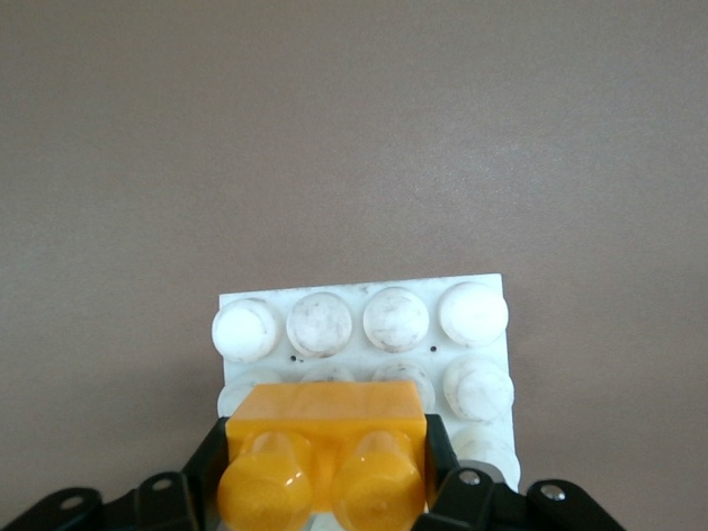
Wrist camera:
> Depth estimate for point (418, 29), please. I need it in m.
It's about 0.203 m away.
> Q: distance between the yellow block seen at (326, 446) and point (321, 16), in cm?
They're about 18.9 cm apart.
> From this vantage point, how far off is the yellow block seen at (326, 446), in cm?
I'd estimate 13.3 cm.
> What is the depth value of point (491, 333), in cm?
18.1 cm, roughly.
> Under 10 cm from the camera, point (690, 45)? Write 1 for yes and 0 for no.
0
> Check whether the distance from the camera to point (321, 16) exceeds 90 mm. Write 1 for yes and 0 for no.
1
